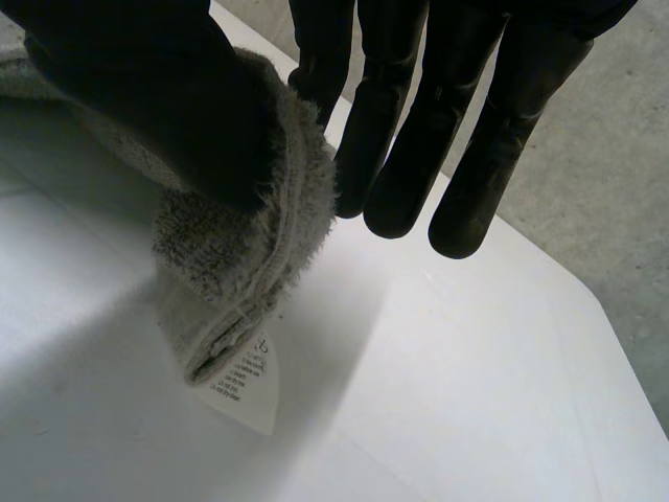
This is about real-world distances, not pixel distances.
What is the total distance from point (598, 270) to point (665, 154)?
0.606 feet

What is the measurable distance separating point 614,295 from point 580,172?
207 mm

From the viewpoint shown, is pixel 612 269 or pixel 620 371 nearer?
pixel 620 371

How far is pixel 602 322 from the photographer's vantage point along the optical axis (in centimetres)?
52.9

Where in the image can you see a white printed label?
[246, 388]

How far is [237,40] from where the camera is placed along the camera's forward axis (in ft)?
2.00

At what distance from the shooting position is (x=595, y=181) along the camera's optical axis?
0.59 m

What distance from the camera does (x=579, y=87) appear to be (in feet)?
1.82

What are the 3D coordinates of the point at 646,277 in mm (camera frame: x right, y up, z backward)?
(475, -45, -613)

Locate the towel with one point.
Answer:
(225, 252)

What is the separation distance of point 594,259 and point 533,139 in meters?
0.21

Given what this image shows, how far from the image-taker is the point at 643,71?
0.53m

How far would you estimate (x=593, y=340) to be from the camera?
45.5 cm

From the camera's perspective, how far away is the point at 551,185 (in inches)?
24.05

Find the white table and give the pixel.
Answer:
(470, 397)

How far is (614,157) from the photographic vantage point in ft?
1.88

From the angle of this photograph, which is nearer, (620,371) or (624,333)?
(620,371)

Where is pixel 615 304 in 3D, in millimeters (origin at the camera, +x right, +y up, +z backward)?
(448, -90, -643)
